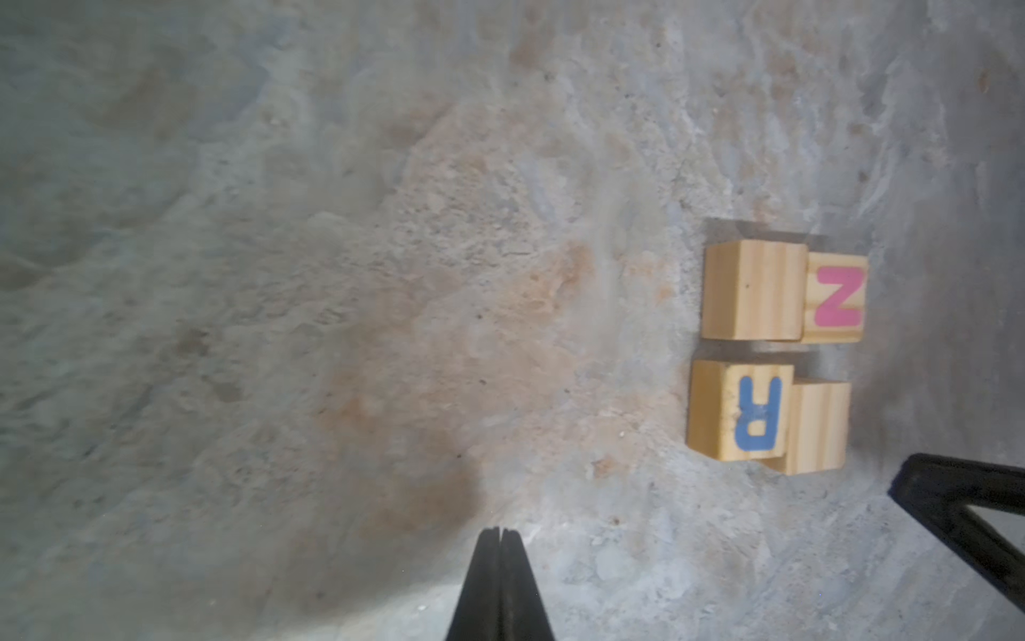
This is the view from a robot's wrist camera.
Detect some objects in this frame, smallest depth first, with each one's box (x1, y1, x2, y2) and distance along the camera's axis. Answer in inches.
1. wooden letter block: [701, 240, 808, 341], 4.6 in
2. wooden letter block: [687, 361, 794, 461], 4.7 in
3. wooden letter block: [801, 253, 868, 343], 5.0 in
4. wooden letter block: [761, 379, 851, 475], 5.1 in

